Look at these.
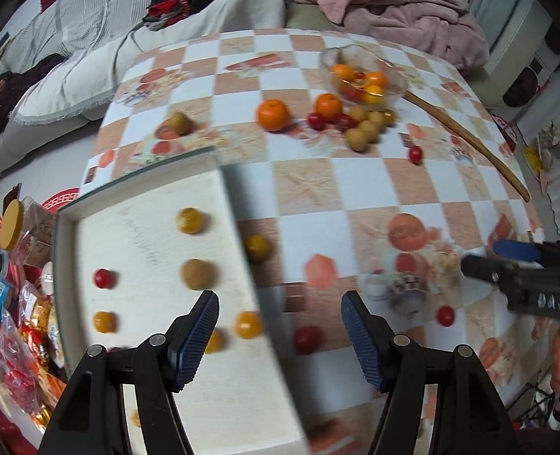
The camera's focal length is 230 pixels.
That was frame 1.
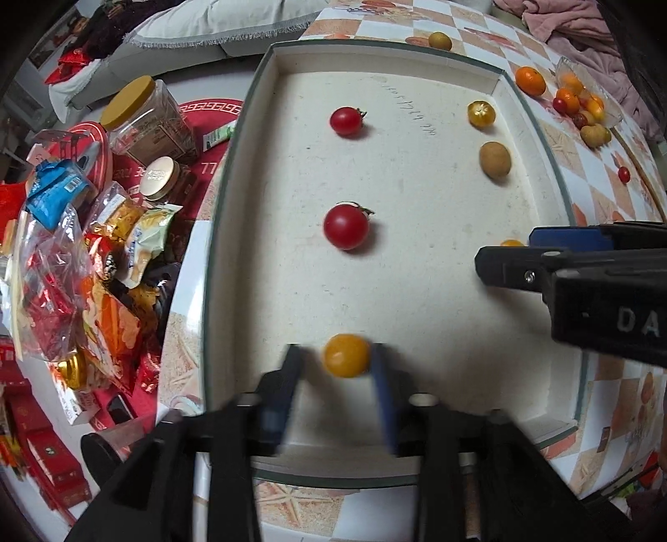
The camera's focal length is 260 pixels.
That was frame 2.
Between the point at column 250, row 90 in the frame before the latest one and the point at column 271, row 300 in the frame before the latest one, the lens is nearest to the point at column 271, row 300 in the frame before the latest one.
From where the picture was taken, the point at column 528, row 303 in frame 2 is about 131 mm away.
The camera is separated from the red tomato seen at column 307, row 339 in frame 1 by 164 mm.
